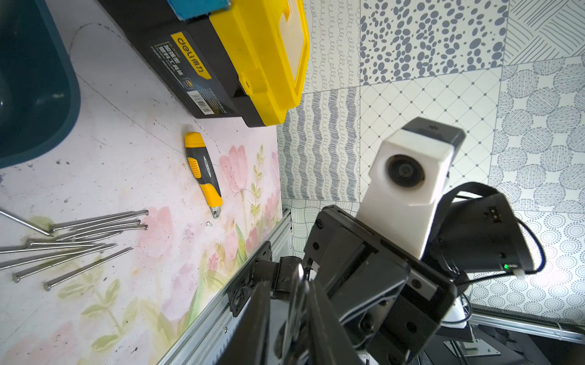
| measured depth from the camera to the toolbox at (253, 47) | 21 centimetres |
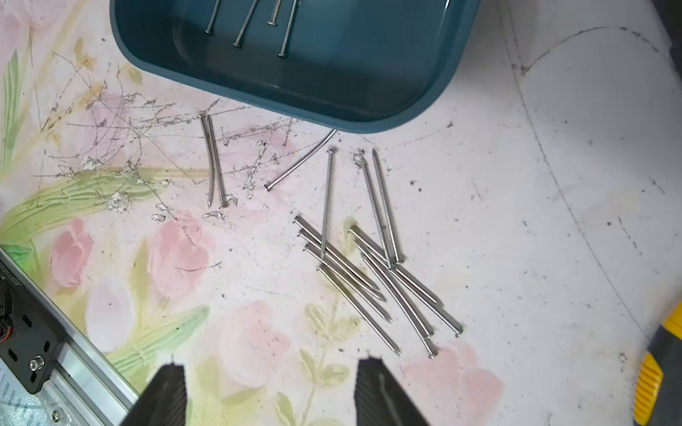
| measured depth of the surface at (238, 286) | 31 centimetres |
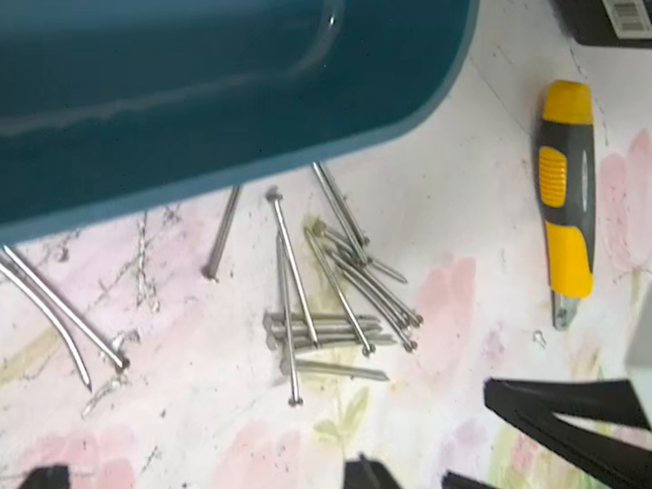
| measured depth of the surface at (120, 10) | 20 centimetres |
